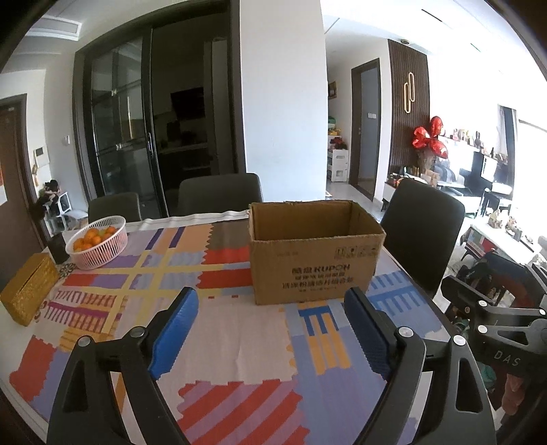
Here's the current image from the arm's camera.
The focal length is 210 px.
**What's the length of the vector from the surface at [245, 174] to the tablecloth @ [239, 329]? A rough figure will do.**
around 677 mm

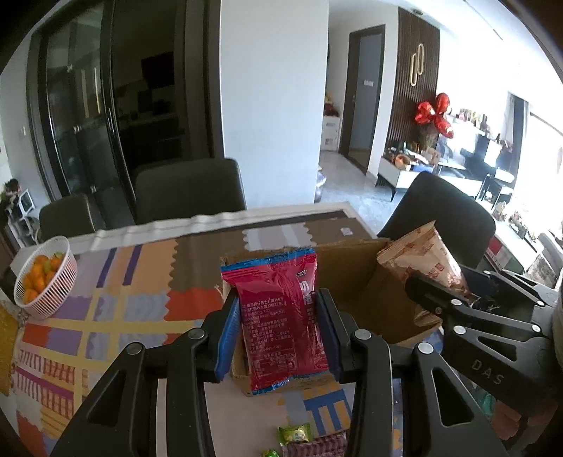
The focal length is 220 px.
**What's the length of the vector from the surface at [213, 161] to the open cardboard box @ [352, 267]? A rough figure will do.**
around 541 mm

